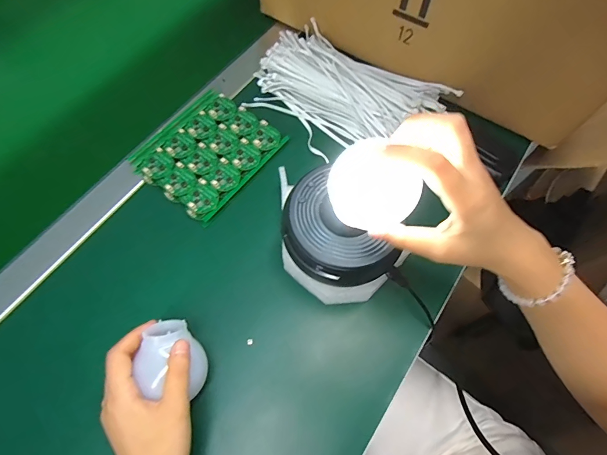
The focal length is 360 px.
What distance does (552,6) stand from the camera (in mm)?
335

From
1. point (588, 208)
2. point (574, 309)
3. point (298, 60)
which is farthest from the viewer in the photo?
point (588, 208)

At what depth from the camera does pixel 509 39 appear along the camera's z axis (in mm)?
379

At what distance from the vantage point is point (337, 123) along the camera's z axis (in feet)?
1.481

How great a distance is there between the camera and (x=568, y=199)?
73.0 centimetres

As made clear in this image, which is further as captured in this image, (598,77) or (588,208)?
(588,208)

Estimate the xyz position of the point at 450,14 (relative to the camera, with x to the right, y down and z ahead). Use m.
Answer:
(0.158, -0.229, 0.391)

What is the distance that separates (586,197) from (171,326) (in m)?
0.791

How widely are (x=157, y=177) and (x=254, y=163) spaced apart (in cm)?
11.0

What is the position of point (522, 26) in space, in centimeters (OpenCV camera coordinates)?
(21.8, -20.0, 36.2)

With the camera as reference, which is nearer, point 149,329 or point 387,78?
point 149,329

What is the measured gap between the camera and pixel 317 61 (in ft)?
1.512

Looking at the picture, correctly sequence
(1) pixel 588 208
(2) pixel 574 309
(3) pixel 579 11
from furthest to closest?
(1) pixel 588 208 → (3) pixel 579 11 → (2) pixel 574 309

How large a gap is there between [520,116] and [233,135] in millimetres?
343

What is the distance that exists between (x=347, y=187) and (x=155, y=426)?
0.220 meters

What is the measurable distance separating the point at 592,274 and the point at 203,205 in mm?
797

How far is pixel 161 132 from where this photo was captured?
1.463 ft

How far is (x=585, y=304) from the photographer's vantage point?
0.960 feet

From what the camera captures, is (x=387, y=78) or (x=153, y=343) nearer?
(x=153, y=343)

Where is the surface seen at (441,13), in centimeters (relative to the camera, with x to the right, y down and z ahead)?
(14.9, -23.2, 39.4)

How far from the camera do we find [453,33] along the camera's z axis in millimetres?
403

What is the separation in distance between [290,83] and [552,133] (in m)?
0.319

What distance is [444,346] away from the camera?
0.875 meters
